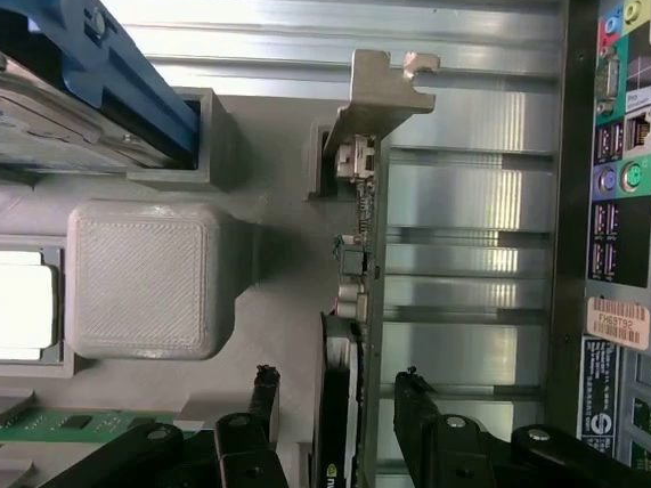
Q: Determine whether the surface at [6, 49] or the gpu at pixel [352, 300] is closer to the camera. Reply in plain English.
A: The surface at [6, 49] is nearer.
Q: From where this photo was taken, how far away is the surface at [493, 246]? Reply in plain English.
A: It's about 23.1 centimeters away.
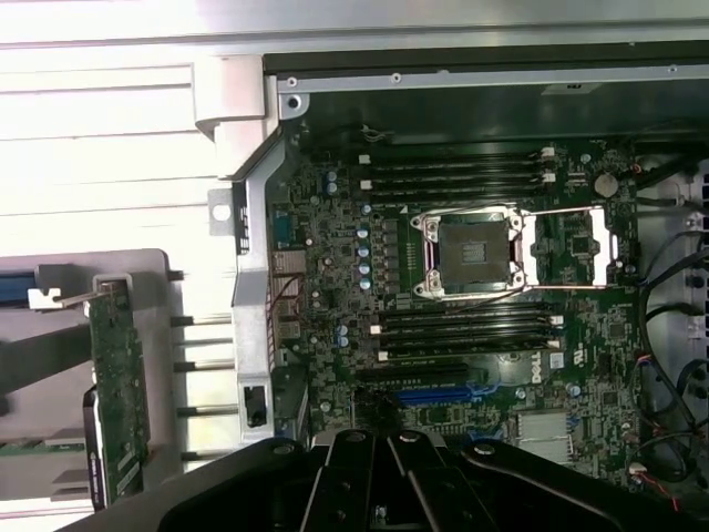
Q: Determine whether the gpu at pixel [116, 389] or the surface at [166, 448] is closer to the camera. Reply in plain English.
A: The gpu at pixel [116, 389] is nearer.
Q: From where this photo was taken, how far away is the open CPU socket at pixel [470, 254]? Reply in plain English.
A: It's about 36.0 centimeters away.
